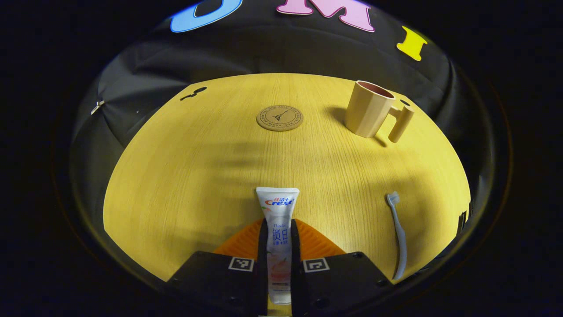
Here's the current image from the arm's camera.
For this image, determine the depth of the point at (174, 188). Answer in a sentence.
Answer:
Measured from the camera, the point at (174, 188) is 171 millimeters away.
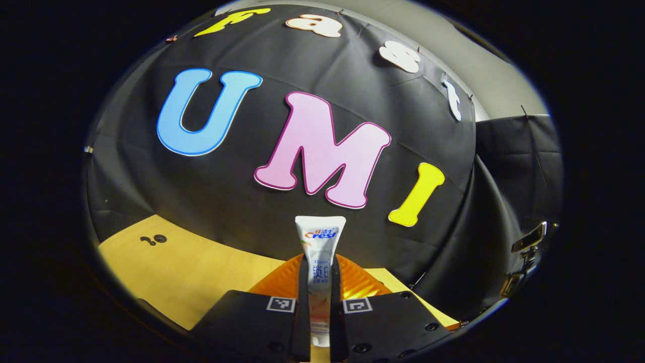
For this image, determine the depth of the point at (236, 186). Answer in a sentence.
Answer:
Measured from the camera, the point at (236, 186) is 418 millimeters away.
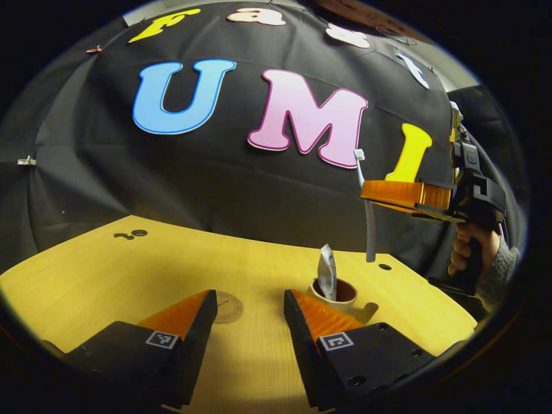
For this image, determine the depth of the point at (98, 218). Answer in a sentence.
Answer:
Measured from the camera, the point at (98, 218) is 458 millimeters away.
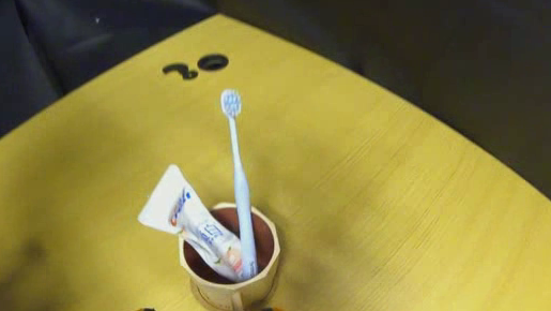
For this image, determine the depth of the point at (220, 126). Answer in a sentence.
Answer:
Measured from the camera, the point at (220, 126) is 478 millimeters away.
